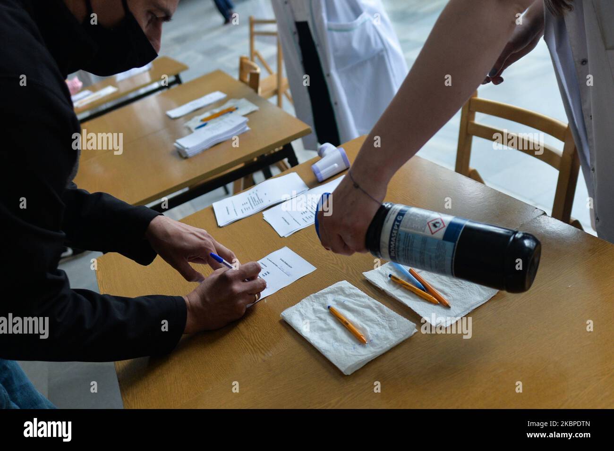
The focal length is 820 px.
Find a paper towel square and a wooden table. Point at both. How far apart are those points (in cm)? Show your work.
Paper towel square: pixel (337, 334), depth: about 175.6 cm
Wooden table: pixel (160, 133), depth: about 295.9 cm
Difference across the image: about 82.1 cm
Depth difference = 295.9 - 175.6 = 120.3 cm
Straight-line distance = sqrt(difference across the image^2 + depth difference^2) = sqrt(82.1^2 + 120.3^2) = 145.6 cm
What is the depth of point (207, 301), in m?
1.827
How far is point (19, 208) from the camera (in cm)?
154.6
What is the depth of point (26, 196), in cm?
154.0
